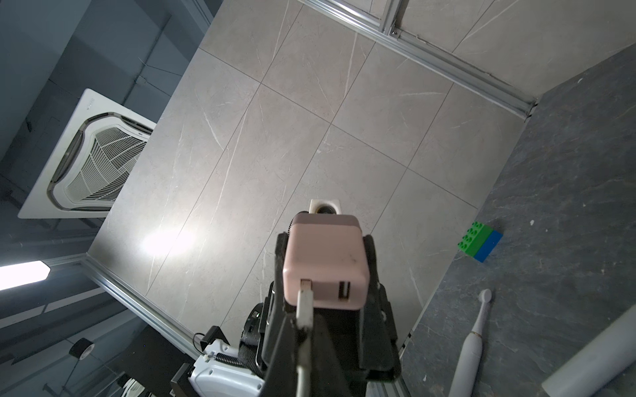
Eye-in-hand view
Which of the pink charger cube @ column 325, row 255 and the toothbrush @ column 462, row 383 is at the greater distance from the camera? the toothbrush
The pink charger cube @ column 325, row 255 width, in millimeters? Somewhere near 38 millimetres.
dist the toothbrush @ column 462, row 383 to the pink charger cube @ column 325, row 255, in millimeters? Close to 402 millimetres.
